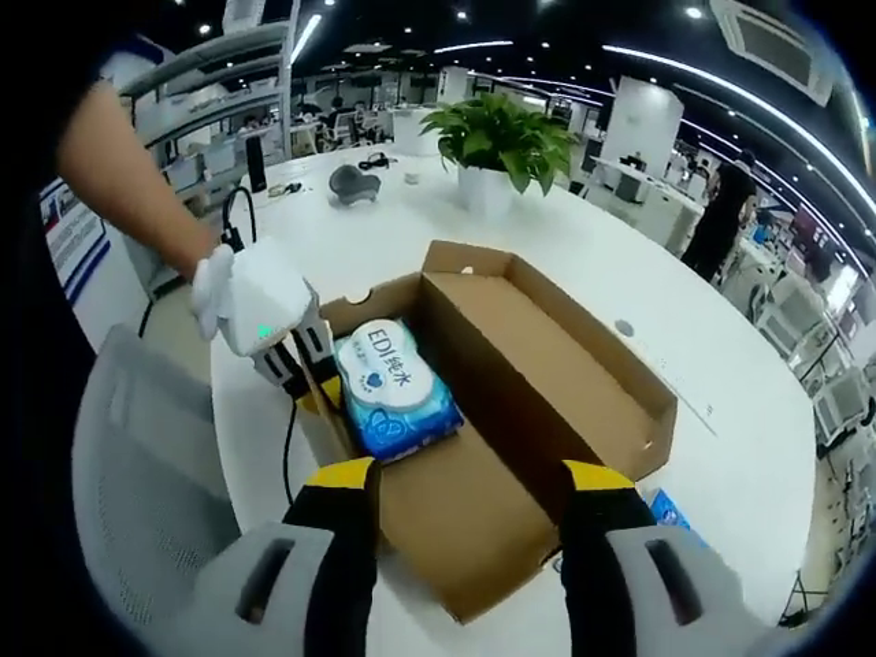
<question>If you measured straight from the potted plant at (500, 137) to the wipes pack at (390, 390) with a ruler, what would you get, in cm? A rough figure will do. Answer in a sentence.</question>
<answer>The potted plant at (500, 137) and the wipes pack at (390, 390) are 56 cm apart.</answer>
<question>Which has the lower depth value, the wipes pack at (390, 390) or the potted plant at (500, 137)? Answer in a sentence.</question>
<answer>For the wipes pack at (390, 390) versus the potted plant at (500, 137), closer to the camera is the wipes pack.</answer>
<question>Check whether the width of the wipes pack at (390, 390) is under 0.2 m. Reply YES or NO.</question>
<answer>YES.</answer>
